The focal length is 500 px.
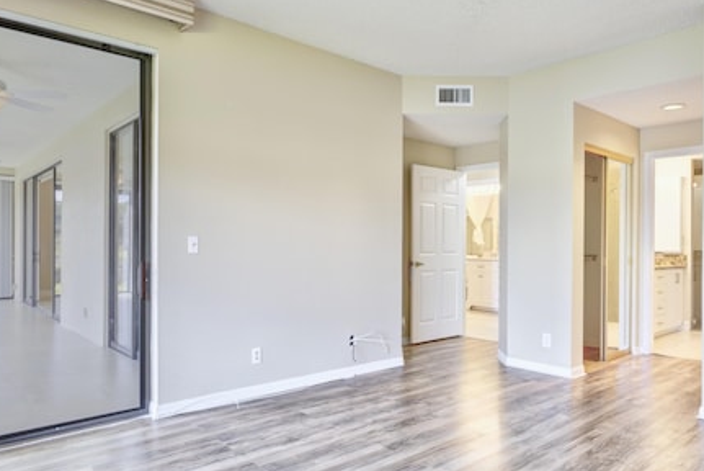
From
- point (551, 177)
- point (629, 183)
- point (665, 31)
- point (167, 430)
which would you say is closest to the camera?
point (167, 430)

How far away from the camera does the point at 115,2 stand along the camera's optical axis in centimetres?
314

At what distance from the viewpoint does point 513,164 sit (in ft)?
15.7

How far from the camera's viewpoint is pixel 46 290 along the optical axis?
11.8ft

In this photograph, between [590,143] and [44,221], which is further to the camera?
[590,143]

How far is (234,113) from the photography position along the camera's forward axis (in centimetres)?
377

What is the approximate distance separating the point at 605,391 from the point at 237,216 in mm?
3239

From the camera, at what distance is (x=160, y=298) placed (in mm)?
3410

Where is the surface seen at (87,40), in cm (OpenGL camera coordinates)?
(-167, 123, -327)

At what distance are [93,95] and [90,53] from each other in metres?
0.45

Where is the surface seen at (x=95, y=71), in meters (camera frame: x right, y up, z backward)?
(-1.75, 1.12, -3.52)

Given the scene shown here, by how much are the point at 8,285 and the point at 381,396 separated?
2.64m

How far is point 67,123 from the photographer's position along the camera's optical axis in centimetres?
378

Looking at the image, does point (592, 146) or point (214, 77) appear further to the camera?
point (592, 146)

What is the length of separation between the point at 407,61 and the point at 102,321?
3316mm

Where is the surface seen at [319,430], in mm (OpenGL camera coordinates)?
(-203, -1236, -3142)

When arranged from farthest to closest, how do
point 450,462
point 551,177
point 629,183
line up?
point 629,183
point 551,177
point 450,462

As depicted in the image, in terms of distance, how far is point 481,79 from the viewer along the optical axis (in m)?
4.87

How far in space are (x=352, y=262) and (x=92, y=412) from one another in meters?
2.29

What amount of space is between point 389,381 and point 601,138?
3.09 m

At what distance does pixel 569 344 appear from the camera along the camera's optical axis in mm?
4357

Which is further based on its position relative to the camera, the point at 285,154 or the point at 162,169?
the point at 285,154

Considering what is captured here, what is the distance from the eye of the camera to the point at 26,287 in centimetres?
342
